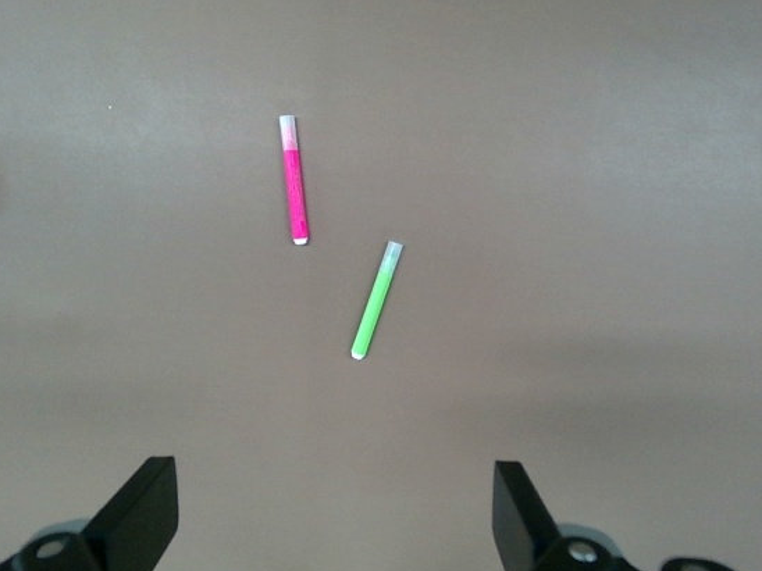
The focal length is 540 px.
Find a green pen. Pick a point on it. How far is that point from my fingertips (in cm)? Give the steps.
Where the fingertips would meet: at (340, 474), depth ~ 16.4 cm
Green pen: at (392, 252), depth ~ 57.0 cm
Forward = object depth - fingertip depth = 57.0 - 16.4 = 40.6 cm
Right of the fingertips ~ 2.8 cm
Down from the fingertips ~ -8.8 cm
Distance = sqrt(forward**2 + right**2 + down**2) = sqrt(40.6**2 + 2.8**2 + (-8.8)**2) = 41.6 cm
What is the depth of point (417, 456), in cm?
60.7
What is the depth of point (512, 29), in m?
0.544
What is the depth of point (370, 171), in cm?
56.5
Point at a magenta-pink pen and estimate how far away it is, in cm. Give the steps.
Location: (287, 122)
Opposite edges: (287, 115), (301, 245)
Apparent span = sqrt((301 - 287)**2 + (245 - 115)**2) = 131 px
Physical span ~ 13.4 cm
Distance = focal length * physical span / apparent span = 540 * 13.4 / 131 = 55.2 cm
